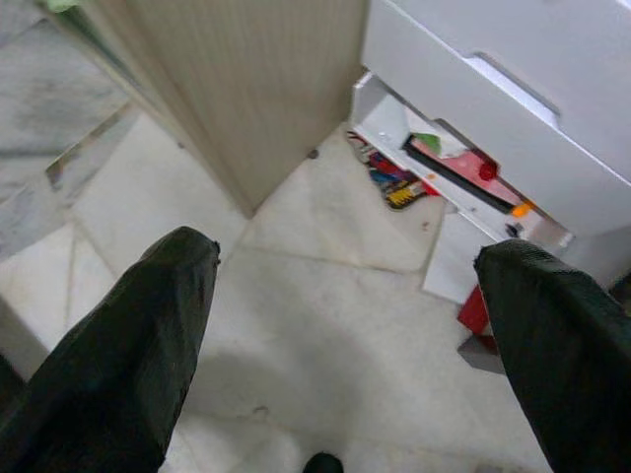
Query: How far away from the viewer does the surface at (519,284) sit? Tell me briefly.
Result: 81 millimetres, roughly.
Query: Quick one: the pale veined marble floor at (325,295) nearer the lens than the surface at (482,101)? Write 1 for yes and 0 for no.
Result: 0
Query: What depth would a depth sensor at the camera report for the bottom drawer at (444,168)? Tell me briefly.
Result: The camera is 689 millimetres from the bottom drawer at (444,168).
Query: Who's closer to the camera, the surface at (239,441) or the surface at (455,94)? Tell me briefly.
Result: The surface at (455,94), by the look of it.
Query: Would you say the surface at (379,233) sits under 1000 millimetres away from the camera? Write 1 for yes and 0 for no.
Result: 1
